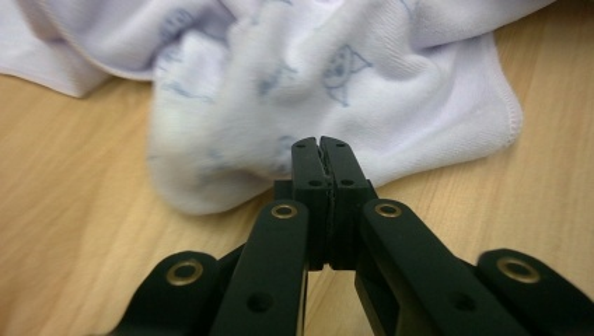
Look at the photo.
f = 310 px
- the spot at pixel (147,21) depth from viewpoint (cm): 16
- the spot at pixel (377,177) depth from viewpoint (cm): 13
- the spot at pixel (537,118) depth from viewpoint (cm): 16
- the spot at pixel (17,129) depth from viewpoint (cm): 17
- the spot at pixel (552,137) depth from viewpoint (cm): 15
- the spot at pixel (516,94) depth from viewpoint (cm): 17
